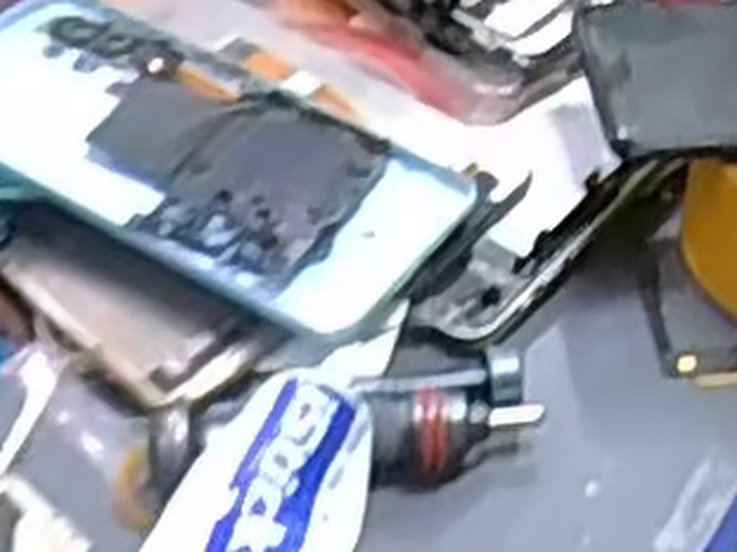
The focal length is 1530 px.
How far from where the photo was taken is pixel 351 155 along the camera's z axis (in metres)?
0.458

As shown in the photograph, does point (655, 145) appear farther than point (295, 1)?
No

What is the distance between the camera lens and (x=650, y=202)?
1.585 ft

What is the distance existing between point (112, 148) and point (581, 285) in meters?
0.145

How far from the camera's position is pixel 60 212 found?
45.2cm

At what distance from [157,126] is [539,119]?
0.119 meters

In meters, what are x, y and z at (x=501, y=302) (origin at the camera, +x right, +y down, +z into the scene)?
(0.039, 0.008, 0.450)

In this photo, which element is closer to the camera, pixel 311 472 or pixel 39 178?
pixel 311 472

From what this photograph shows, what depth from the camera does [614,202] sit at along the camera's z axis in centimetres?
47.3

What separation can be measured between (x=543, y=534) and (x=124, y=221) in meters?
0.141

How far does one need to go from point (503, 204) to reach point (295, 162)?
0.212 feet

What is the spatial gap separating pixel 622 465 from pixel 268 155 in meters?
0.137

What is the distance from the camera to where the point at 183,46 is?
1.621ft

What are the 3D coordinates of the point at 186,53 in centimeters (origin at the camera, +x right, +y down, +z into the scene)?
(-5.7, -7.1, 49.3)

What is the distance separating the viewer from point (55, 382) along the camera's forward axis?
0.442 m

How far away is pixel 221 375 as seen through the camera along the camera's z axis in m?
0.427

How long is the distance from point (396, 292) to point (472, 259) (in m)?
0.039

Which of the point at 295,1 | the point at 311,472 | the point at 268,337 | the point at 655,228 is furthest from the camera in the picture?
the point at 295,1

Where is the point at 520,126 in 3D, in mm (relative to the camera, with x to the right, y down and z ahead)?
(48, -48, 489)

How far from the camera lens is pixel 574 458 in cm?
42.2

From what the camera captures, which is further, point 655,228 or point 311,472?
point 655,228

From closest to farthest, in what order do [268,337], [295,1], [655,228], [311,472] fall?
[311,472] < [268,337] < [655,228] < [295,1]

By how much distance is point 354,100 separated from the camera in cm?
49.5
